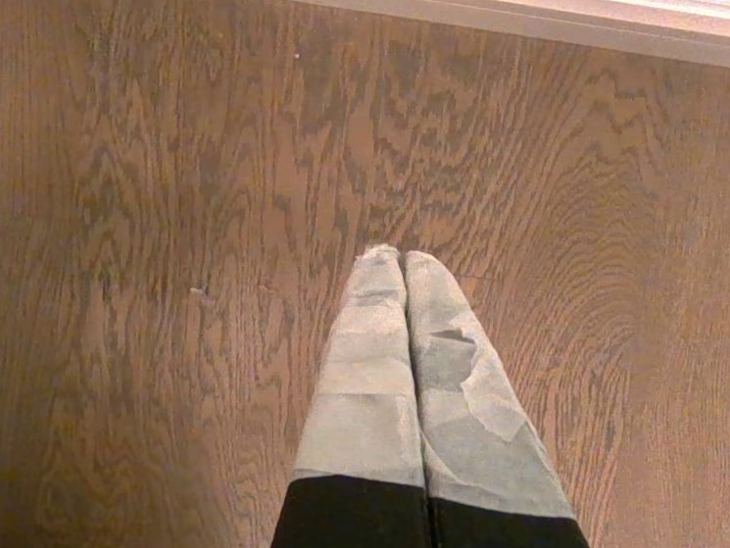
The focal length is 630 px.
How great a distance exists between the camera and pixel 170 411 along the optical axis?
1.926 ft

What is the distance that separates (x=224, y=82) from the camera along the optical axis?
58.7cm

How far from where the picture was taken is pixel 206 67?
0.59 meters

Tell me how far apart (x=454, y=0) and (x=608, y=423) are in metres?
0.42

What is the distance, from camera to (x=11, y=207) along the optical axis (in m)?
0.58

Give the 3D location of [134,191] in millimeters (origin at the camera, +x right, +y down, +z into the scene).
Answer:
(-216, -77, 583)

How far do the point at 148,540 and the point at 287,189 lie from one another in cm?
36.3

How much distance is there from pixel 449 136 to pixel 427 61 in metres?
0.07

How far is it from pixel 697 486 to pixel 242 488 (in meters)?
0.45

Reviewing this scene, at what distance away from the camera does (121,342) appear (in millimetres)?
584

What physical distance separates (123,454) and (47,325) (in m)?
0.14

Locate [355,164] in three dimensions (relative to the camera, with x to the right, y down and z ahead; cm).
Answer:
(-1.0, -10.2, 59.6)

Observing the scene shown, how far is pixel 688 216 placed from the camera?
61.9 cm

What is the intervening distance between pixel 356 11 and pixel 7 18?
32.3 cm

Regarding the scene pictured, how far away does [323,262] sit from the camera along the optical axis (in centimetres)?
59.5

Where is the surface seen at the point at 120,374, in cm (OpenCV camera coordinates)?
(-23.3, 9.6, 58.4)

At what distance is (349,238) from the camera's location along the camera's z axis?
1.954 ft

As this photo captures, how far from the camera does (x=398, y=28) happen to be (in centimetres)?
59.6
